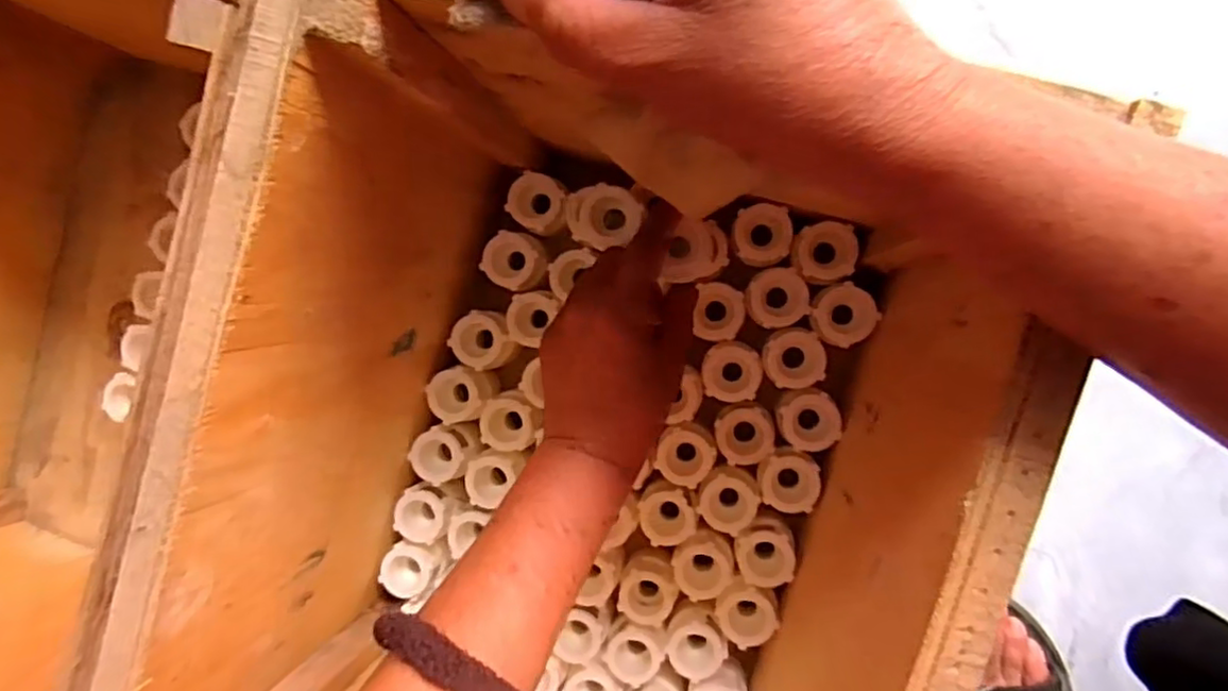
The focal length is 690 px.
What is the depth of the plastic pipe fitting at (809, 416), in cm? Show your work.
Edges: (776, 420), (842, 420)
Actual size ≈ 4.2 cm
Size in pixels = 842 − 776 = 66 px
Depth = focal length × actual size / size in pixels = 690 × 4.2 / 66 = 43.9 cm
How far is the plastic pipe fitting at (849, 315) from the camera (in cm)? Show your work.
Edges: (809, 315), (881, 315)
Actual size ≈ 4.5 cm
Size in pixels = 881 − 809 = 72 px
Depth = focal length × actual size / size in pixels = 690 × 4.5 / 72 = 43.1 cm
